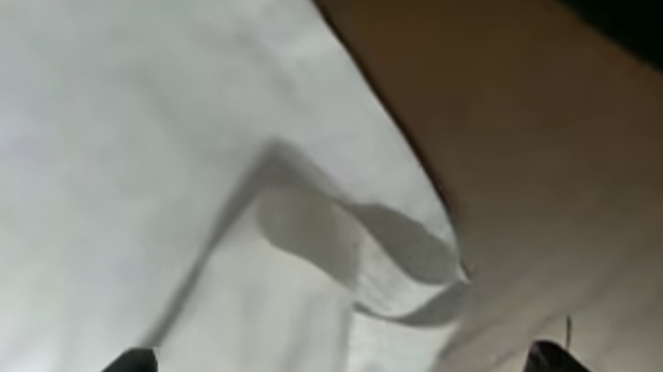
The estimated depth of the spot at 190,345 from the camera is 27.7 cm.
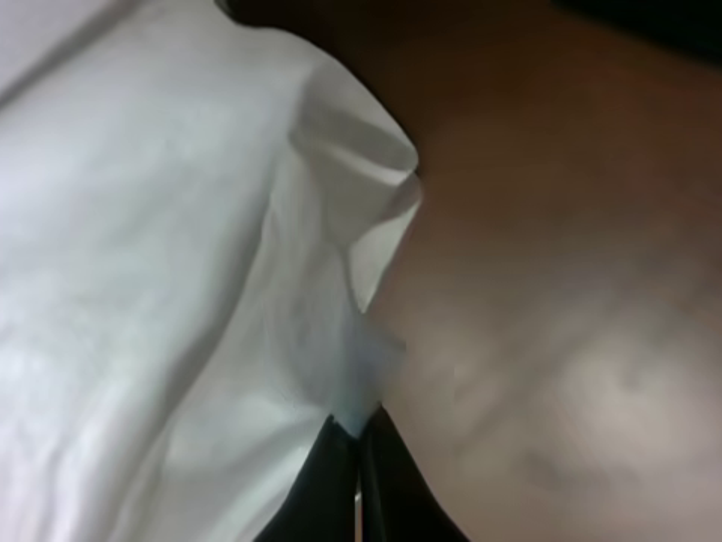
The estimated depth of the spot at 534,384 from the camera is 17.5 cm.
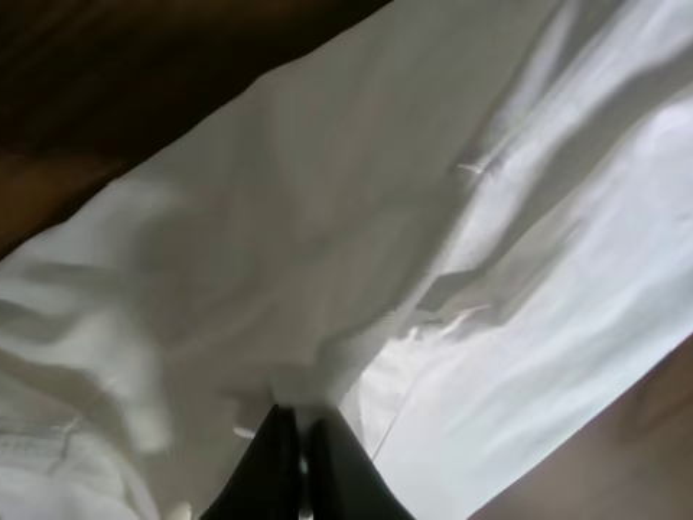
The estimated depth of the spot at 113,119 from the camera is 15.3 cm.
